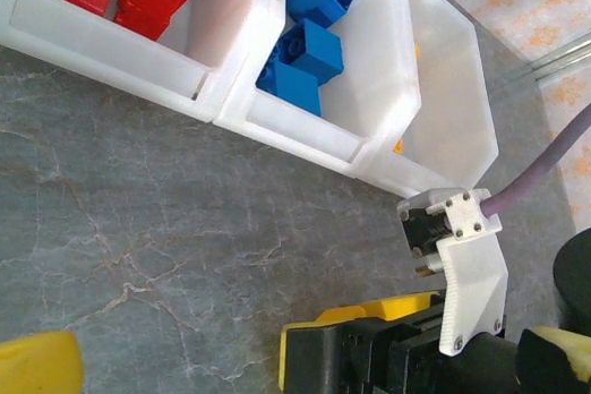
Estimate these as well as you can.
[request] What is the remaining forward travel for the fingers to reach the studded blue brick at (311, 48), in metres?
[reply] ~0.265 metres
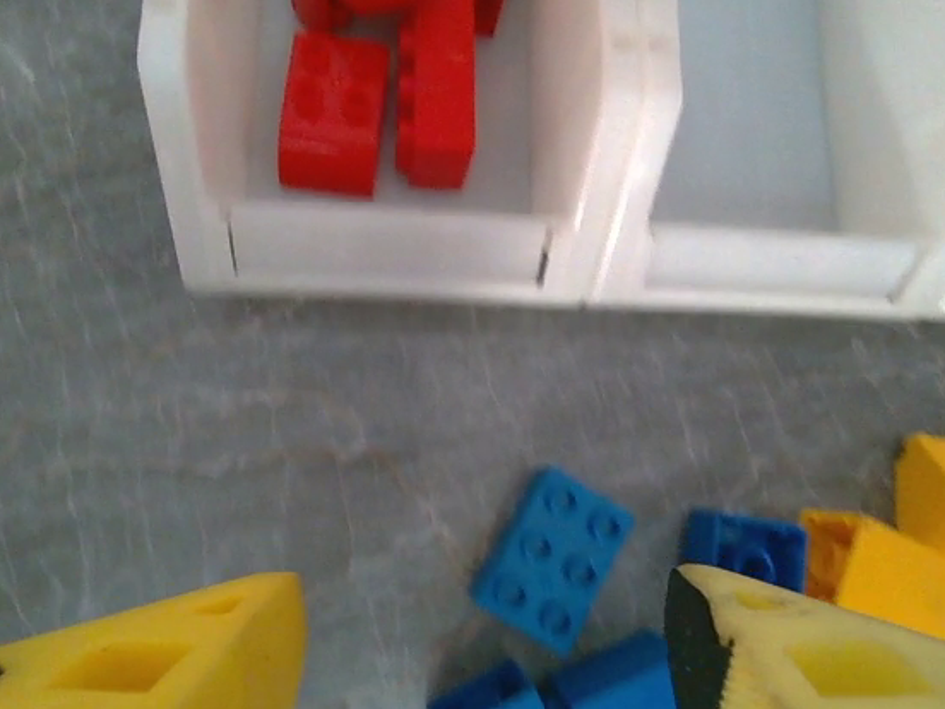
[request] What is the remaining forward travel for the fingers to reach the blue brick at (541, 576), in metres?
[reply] ~0.086 metres
